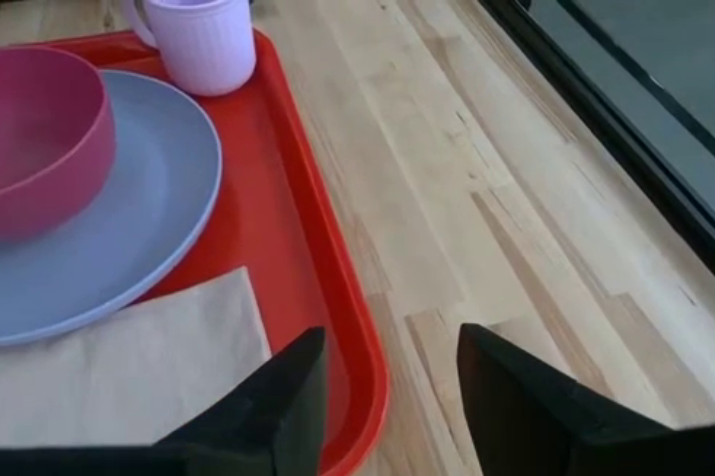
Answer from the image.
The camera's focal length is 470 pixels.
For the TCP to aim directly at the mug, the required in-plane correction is 0.13m left and 0.10m up.
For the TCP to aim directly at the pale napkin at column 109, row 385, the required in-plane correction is 0.15m left and 0.11m down.
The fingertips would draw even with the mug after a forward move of 0.32m.
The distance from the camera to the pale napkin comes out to 0.28m.
